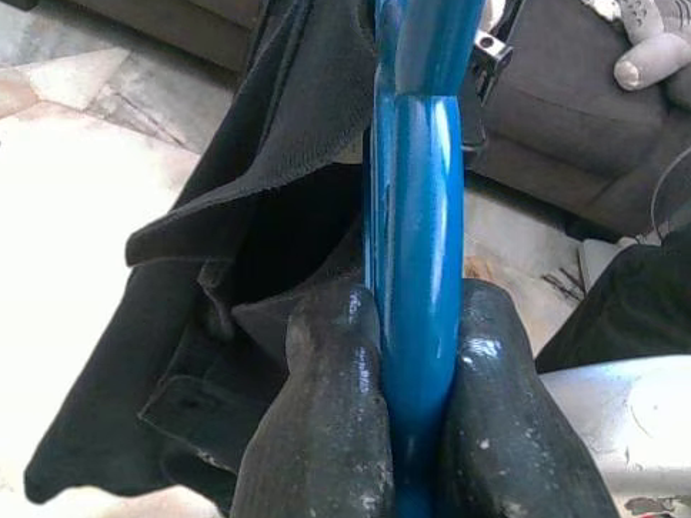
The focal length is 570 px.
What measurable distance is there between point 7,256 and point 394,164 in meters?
0.996

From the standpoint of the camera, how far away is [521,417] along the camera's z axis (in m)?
0.061

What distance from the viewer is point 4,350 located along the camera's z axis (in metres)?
0.813

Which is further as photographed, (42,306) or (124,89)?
(124,89)

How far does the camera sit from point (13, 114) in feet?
3.605

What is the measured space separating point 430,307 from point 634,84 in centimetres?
129.4

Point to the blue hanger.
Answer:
[414,209]

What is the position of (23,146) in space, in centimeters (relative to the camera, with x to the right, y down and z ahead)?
(-58.9, -20.6, 105.6)

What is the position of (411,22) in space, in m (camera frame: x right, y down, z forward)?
(0.008, -0.027, 0.066)

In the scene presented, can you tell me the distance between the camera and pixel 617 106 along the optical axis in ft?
3.885

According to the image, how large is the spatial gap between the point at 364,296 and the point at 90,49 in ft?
4.683

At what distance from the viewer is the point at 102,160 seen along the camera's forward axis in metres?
1.101

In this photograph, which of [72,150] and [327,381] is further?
[72,150]

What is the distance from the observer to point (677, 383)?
0.974 feet

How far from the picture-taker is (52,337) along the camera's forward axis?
84.9 centimetres

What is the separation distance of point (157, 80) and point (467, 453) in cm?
139.2

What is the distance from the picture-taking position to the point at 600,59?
118.1 cm

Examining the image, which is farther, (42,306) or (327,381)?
(42,306)
